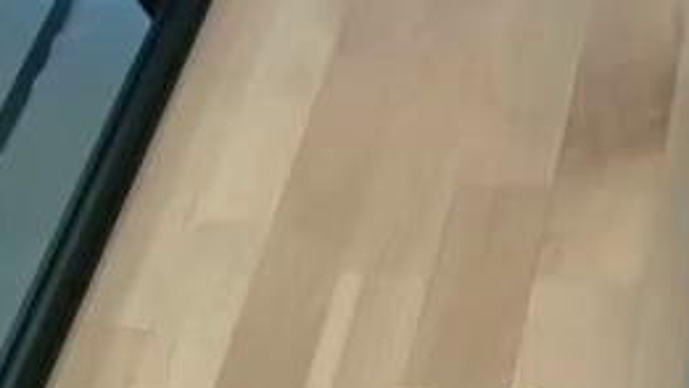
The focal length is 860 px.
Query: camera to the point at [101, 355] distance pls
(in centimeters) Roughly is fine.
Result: 45 centimeters
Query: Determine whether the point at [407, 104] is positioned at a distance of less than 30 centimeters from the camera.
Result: nope
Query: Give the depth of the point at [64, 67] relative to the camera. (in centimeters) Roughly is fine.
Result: 220 centimeters
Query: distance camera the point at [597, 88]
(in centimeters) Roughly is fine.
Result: 42 centimeters
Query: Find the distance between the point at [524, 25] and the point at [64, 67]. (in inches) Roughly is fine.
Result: 76 inches
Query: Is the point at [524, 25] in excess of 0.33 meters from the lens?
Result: yep
